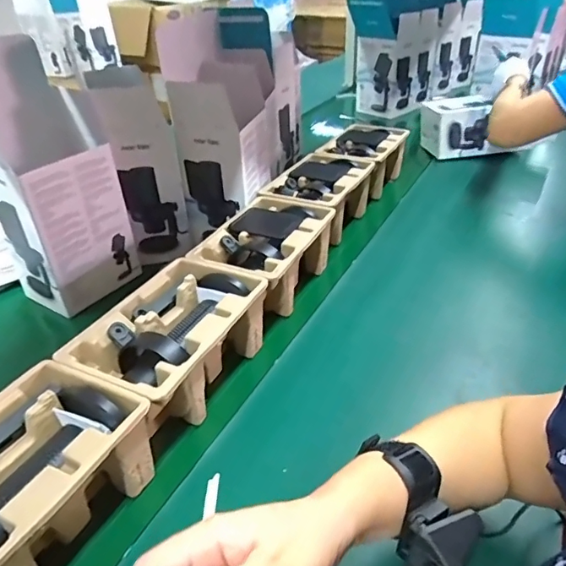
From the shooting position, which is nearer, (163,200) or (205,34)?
(163,200)

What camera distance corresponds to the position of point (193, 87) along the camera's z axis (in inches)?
28.36

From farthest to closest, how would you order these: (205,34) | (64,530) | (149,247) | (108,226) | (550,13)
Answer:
(550,13), (205,34), (149,247), (108,226), (64,530)

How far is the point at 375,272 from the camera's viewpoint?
0.835 metres

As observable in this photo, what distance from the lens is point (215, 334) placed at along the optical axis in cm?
53.5

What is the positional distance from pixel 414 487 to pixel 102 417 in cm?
30.1

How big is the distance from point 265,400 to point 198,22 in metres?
0.729

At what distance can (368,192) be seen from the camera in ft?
3.270

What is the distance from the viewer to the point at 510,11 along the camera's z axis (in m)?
1.353

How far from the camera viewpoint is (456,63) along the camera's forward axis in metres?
1.797

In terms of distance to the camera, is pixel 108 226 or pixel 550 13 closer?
pixel 108 226

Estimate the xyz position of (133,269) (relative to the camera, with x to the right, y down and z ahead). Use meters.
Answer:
(-0.253, -0.022, 0.820)

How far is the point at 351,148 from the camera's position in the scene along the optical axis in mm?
1030

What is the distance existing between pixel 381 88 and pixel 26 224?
1.188m

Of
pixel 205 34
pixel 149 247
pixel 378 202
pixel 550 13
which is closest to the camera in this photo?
pixel 149 247

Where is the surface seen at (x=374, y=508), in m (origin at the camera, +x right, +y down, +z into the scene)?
(0.057, 0.139, 0.291)

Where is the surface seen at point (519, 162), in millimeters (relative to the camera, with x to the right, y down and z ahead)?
(557, -284, 1121)

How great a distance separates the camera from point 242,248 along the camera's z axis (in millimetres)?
717

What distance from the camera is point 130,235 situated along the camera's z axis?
0.802m

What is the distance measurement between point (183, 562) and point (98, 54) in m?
1.966

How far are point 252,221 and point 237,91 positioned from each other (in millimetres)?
268

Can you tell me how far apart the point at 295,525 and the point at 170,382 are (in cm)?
25.0

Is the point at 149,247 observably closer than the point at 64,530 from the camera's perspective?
No
